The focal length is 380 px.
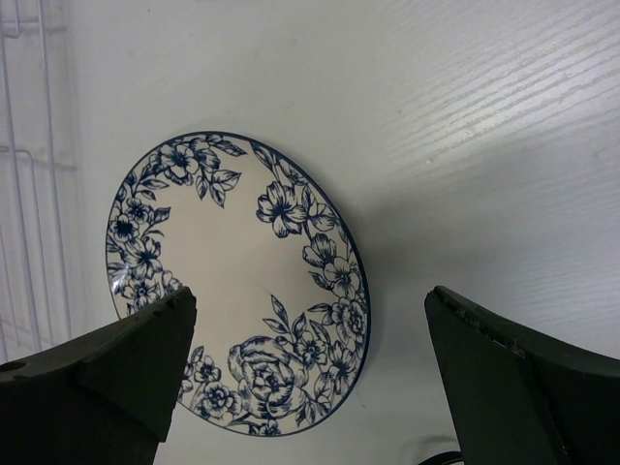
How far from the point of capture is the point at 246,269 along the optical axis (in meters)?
0.262

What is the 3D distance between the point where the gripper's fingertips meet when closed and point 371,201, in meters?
0.091

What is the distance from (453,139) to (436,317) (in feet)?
0.339

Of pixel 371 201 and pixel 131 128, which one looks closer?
pixel 371 201

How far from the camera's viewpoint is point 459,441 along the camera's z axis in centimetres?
11.6

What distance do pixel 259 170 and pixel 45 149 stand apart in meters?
0.231

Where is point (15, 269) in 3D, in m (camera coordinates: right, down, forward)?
(-0.314, 0.036, 0.395)

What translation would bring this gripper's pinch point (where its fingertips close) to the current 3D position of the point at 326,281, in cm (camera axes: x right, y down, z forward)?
(1.0, 0.5, 8.6)

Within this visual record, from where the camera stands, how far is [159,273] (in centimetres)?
29.6

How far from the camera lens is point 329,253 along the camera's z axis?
227 millimetres

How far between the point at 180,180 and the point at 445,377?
8.30 inches

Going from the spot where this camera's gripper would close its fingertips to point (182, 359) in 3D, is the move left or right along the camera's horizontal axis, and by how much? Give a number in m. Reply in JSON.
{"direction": "left", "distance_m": 0.044}

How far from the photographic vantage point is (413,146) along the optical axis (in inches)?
8.10

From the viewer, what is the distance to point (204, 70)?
0.819ft

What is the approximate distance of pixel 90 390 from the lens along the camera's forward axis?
0.257ft

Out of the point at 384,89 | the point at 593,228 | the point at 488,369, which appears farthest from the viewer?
the point at 384,89

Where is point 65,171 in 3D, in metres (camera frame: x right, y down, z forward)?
(-0.217, -0.055, 0.328)

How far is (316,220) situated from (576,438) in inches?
6.79

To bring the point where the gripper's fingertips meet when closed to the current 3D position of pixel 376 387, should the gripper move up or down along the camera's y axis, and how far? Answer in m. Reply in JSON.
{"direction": "down", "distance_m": 0.076}

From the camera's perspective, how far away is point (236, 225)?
0.841ft

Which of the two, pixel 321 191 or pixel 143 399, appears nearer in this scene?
pixel 143 399

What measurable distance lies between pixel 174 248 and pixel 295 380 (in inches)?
5.13

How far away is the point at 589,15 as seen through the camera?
0.164 metres

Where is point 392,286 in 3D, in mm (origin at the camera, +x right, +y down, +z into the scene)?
(47, 30, 227)

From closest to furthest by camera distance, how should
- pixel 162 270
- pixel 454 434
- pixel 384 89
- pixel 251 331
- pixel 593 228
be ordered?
pixel 593 228, pixel 384 89, pixel 454 434, pixel 251 331, pixel 162 270

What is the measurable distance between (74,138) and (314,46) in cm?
22.5

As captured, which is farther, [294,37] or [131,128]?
[131,128]
